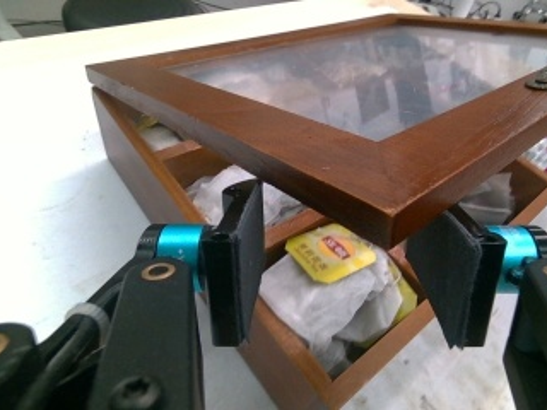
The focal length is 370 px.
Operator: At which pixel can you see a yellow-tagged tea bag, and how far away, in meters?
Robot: (335, 255), 0.150 meters
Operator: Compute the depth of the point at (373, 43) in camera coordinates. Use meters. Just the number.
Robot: 0.242
